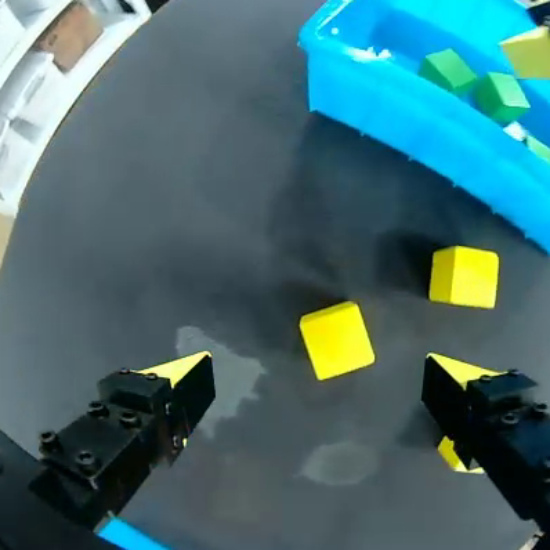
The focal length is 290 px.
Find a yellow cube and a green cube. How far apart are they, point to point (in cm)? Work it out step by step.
Yellow cube: at (336, 336), depth: about 13.7 cm
Green cube: at (499, 94), depth: about 15.0 cm
Offset across the image: about 18.9 cm
Depth offset = 15.0 - 13.7 = 1.3 cm
Distance = sqrt(offset across the image^2 + depth offset^2) = sqrt(18.9^2 + 1.3^2) = 18.9 cm
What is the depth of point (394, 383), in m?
0.164
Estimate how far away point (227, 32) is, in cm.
19.0
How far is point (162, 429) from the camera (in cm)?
6.6
